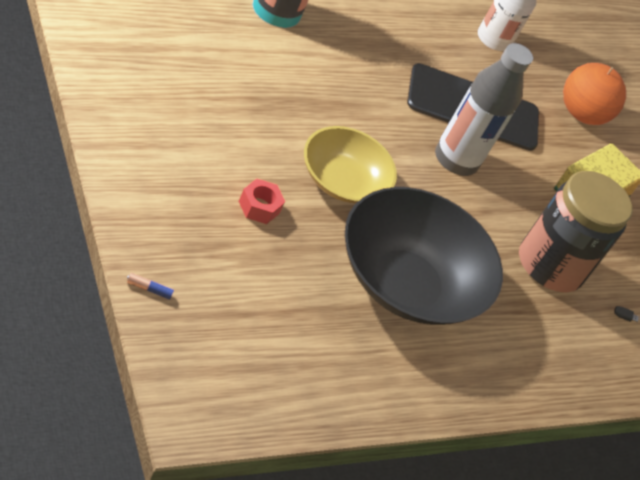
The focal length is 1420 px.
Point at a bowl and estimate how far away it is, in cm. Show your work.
Pixel: (422, 256)
Endpoints: (362, 197), (480, 314)
Apparent size = sqrt((480 - 362)^2 + (314 - 197)^2) = 166 px
True size ≈ 16.8 cm
Depth = focal length * true size / apparent size = 1420 * 16.8 / 166 = 143.7 cm
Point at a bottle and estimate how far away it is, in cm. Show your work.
Pixel: (484, 112)
Endpoints: (465, 95), (507, 121)
Apparent size = sqrt((507 - 465)^2 + (121 - 95)^2) = 49 px
True size ≈ 5.3 cm
Depth = focal length * true size / apparent size = 1420 * 5.3 / 49 = 153.6 cm
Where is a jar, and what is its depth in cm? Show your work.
Pixel: (575, 231)
Endpoints: (537, 282), (613, 180)
Apparent size = sqrt((613 - 537)^2 + (282 - 180)^2) = 127 px
True size ≈ 13.3 cm
Depth = focal length * true size / apparent size = 1420 * 13.3 / 127 = 148.7 cm
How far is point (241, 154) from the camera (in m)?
1.49
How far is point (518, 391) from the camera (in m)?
1.41
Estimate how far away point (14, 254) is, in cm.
211.1
